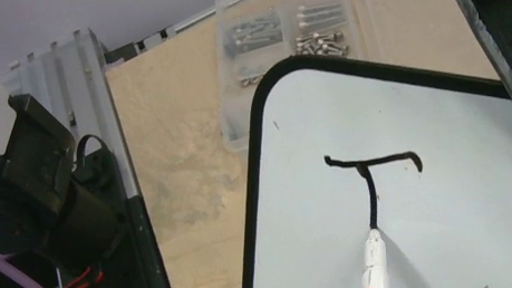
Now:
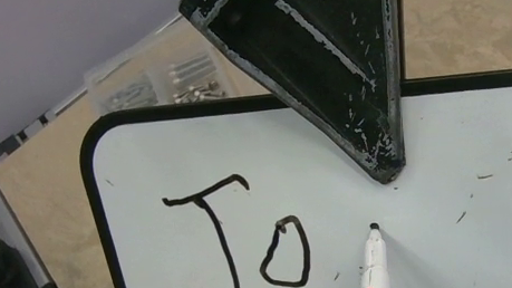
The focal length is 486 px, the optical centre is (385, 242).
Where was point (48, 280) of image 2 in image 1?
[137, 193]
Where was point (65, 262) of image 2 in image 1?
[156, 179]
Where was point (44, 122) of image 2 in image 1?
[163, 36]
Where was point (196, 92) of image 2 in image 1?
[320, 40]
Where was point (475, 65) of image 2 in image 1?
out of view
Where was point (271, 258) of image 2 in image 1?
moved
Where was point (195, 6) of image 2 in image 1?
moved
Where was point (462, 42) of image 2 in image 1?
out of view
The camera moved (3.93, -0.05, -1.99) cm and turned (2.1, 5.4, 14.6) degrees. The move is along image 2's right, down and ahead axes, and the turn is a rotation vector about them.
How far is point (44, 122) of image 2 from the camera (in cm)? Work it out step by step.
Same point in image 1: (163, 36)
Lens distortion: too large to triangulate
Depth by eye ≈ 58.4 cm
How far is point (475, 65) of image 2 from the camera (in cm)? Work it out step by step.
Same point in image 1: out of view, so can't triangulate
Depth by eye ≈ 45.5 cm
